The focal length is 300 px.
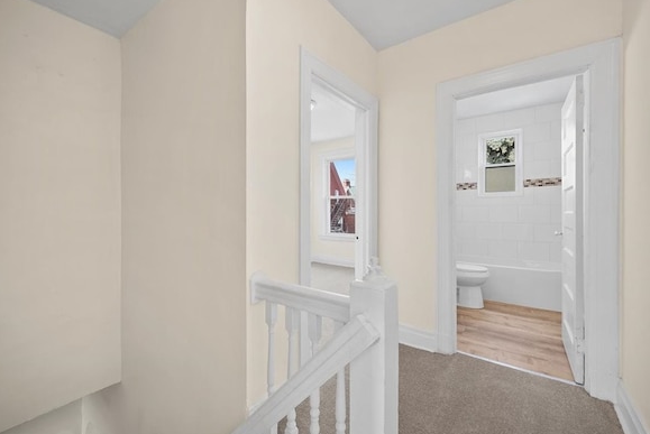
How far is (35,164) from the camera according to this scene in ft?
5.97

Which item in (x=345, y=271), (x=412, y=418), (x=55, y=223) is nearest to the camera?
(x=412, y=418)

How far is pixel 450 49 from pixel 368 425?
2.38m

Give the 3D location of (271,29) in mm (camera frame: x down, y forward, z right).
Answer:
(-961, 1502, -278)

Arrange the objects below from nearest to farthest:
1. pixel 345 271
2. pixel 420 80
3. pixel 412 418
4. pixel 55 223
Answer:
pixel 412 418, pixel 55 223, pixel 420 80, pixel 345 271

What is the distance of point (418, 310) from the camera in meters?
2.33

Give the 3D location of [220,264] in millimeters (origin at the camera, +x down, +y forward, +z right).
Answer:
(242, 1514, -540)

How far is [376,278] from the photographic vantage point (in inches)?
34.9

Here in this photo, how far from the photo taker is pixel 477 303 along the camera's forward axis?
338cm

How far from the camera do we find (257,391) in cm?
145

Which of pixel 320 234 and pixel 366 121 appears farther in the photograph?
pixel 320 234

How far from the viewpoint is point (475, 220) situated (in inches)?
170

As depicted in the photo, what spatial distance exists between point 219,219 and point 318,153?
440 centimetres

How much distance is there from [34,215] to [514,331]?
378cm

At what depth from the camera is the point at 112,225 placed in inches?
85.5

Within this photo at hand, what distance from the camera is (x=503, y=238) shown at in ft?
13.4

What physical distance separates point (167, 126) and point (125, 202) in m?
0.77

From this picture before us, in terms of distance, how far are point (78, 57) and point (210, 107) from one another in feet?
4.22

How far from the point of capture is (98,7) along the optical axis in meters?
1.86

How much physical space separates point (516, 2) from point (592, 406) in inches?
95.0

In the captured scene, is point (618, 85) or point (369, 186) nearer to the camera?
point (618, 85)

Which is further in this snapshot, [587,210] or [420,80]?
[420,80]

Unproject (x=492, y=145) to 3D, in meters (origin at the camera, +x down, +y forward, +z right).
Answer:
(-1.01, 4.21, 2.34)
